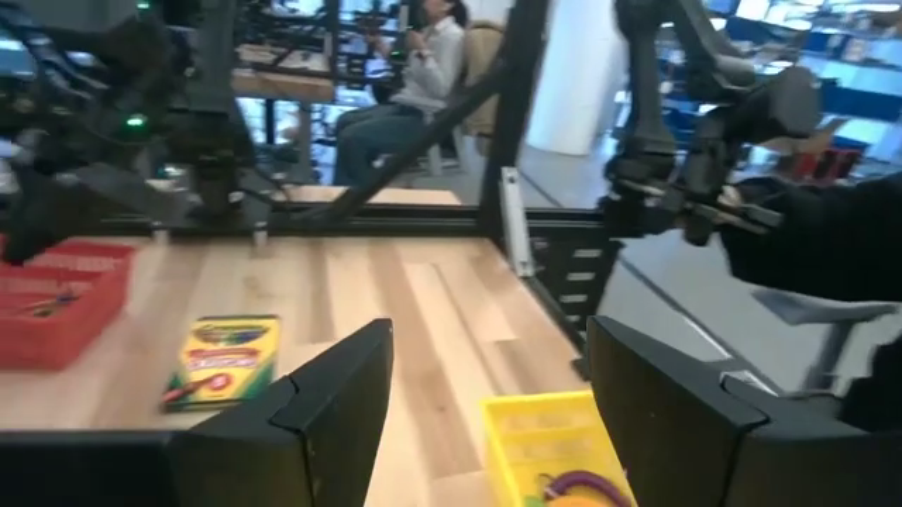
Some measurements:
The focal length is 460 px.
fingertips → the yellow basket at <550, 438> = 0.247 m
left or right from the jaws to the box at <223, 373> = Left
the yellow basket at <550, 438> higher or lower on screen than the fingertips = Lower
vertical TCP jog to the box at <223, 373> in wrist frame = 0.148 m down
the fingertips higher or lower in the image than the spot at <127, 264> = Lower
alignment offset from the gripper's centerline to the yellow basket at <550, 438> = 0.058 m right, then 0.175 m down
